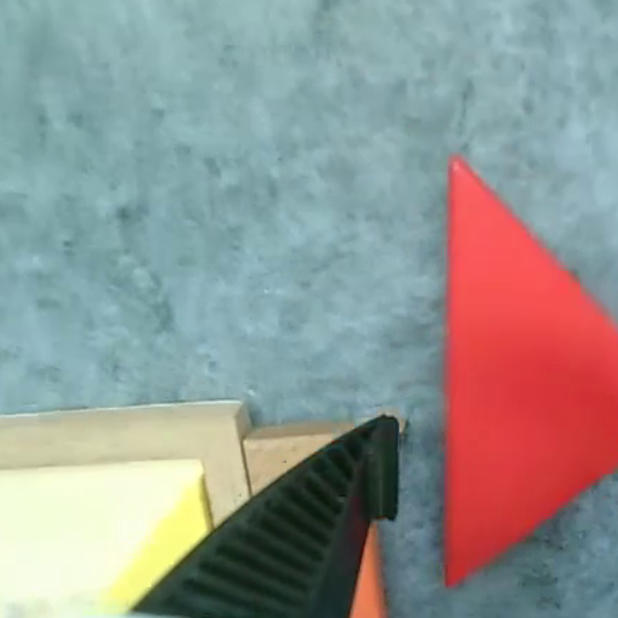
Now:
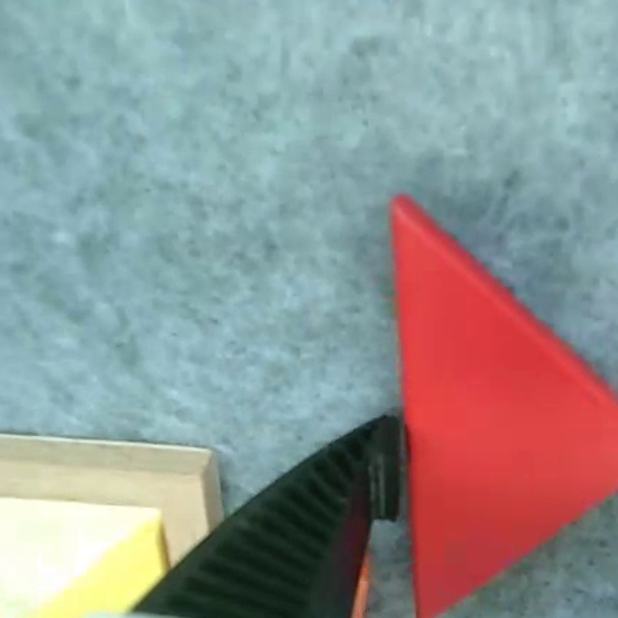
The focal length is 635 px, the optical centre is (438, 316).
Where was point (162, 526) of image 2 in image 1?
[204, 480]
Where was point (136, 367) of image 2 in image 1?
[171, 326]
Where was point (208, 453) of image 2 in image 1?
[240, 404]
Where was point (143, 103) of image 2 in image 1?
[160, 82]
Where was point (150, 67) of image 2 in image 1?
[163, 51]
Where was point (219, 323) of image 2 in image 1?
[238, 271]
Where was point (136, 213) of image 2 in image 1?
[161, 179]
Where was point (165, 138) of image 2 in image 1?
[180, 109]
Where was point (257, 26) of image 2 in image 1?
[243, 2]
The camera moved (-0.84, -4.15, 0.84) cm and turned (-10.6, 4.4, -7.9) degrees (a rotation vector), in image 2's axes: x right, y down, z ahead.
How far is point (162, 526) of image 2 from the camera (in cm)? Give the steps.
Same point in image 1: (204, 480)
Lens distortion: small
Without the rotation = (204, 480) rotated by (10.6, -4.4, 7.9) degrees = (141, 326)
Parallax in y = 326 - 526 = -200 px
Pixels from centre = 326 - 316 = 10 px
Depth = (focal length × move down - pixels from centre × move ahead) / parallax = (635 × (-4.15) - 10 × 0.84) / (-200) = (-2635.25 - 8.4) / (-200) = -2643.65 / (-200) = 13.2 cm
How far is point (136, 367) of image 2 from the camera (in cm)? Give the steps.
Same point in image 1: (171, 326)
Lens distortion: small
Without the rotation = (171, 326) rotated by (10.6, -4.4, 7.9) degrees = (115, 163)
Parallax in y = 163 - 367 = -204 px
Pixels from centre = 163 - 316 = -153 px
Depth = (focal length × move down - pixels from centre × move ahead) / parallax = (635 × (-4.15) - (-153) × 0.84) / (-204) = (-2635.25 - (-128.52)) / (-204) = -2506.73 / (-204) = 12.3 cm
